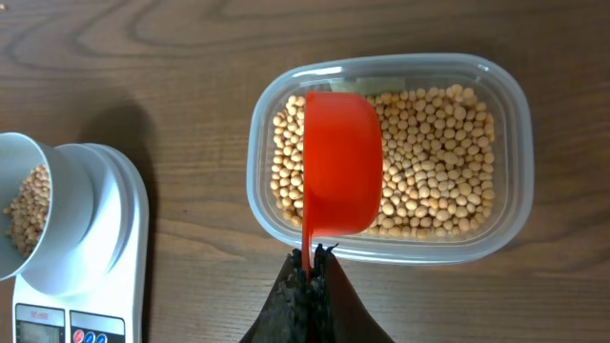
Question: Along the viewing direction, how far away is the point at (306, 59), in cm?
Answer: Looks like 28.4cm.

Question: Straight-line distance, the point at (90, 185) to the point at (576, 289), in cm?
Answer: It comes to 38.5cm.

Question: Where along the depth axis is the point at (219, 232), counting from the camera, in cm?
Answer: About 28.4cm.

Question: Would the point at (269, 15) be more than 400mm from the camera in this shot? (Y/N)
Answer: N

